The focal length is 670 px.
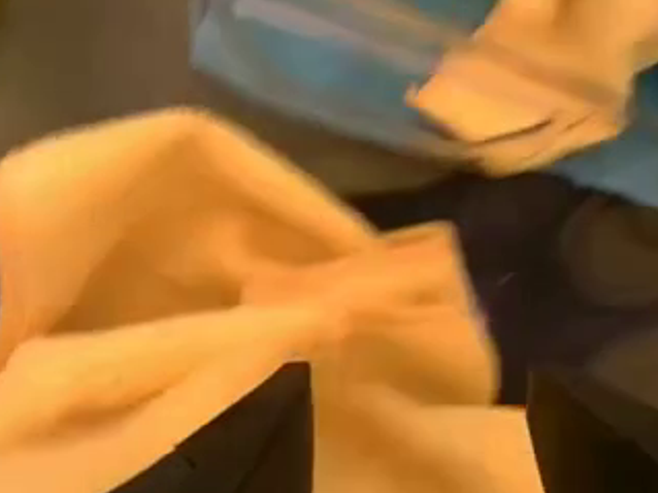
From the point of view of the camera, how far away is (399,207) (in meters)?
0.239

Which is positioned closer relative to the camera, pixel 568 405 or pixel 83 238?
pixel 568 405

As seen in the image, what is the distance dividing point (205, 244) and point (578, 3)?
13.6cm

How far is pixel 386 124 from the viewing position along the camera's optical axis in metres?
0.244

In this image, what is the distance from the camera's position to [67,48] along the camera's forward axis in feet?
0.741

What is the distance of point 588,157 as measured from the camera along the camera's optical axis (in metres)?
0.252

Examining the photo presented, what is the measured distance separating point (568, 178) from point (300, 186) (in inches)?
5.13

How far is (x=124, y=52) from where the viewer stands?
9.05 inches

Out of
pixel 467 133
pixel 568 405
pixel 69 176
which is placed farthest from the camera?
pixel 467 133

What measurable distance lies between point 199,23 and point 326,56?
0.045 m

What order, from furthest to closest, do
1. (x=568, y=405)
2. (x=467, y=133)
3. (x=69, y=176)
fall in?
(x=467, y=133)
(x=69, y=176)
(x=568, y=405)

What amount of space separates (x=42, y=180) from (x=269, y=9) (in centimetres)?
11.5

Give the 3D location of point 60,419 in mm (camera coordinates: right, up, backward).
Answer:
(-58, -38, -145)

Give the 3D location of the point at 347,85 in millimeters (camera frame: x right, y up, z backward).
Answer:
(7, 57, -242)

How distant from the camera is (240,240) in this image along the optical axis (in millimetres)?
176

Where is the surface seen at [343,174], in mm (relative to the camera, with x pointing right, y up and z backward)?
(5, 25, -237)

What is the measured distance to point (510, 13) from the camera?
216 mm

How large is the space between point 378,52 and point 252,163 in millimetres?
100

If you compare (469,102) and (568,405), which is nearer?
(568,405)

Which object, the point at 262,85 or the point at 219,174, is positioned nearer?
the point at 219,174

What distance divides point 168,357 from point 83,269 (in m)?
0.036

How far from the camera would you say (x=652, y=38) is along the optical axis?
214 mm

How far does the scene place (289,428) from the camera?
84mm
